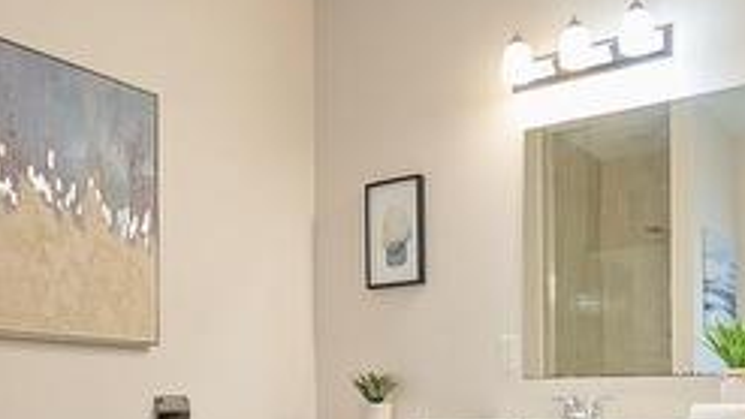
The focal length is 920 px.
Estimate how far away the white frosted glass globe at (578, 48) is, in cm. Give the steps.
Endpoints: (576, 17), (576, 72)
Real size ≈ 19.7 cm
Apparent size = 72 − 17 = 55 px
Distance from the camera = focal length × real size ÷ apparent size = 920 × 19.7 ÷ 55 = 329.5 cm
